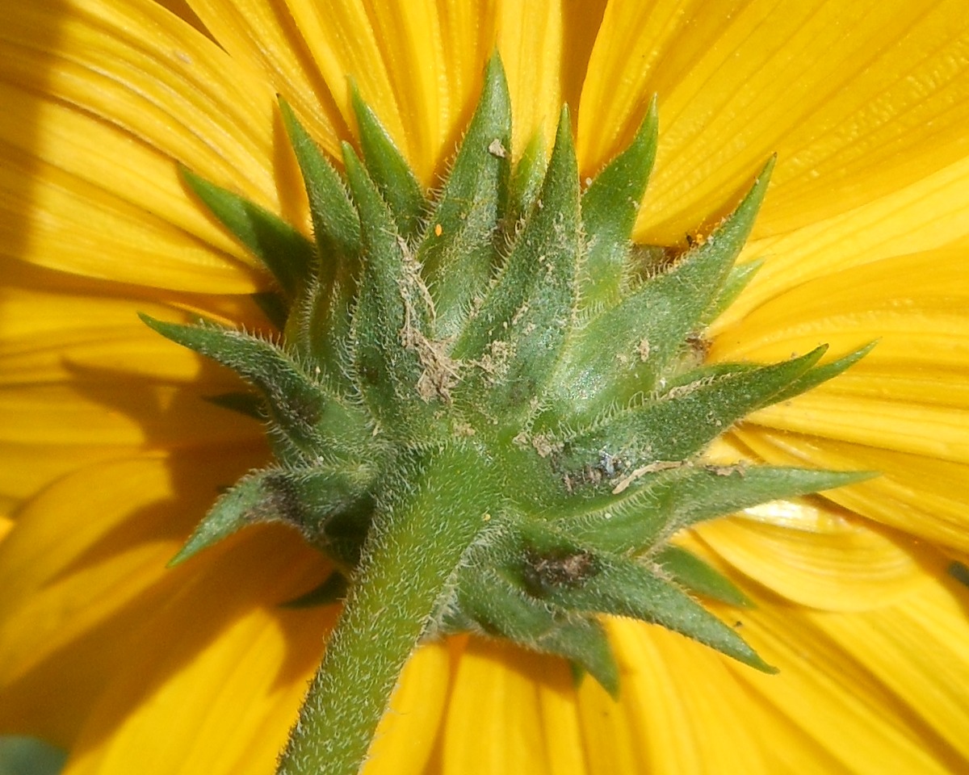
Along the camera's viewing axis, the green sepal at (688, 503) is 0.058 meters out.
In the real scene, the green sepal at (688, 503) and the point at (123, 198) are separated by 0.026 meters, point to point.
The camera sees the yellow petal at (823, 561) at a depth of 0.069 meters.
The distance between the lens and the point at (70, 61) is 0.061 meters.
Along the camera's viewing axis, the point at (123, 198) is 0.064 meters out.
The depth of the point at (601, 565) is 0.055 meters.
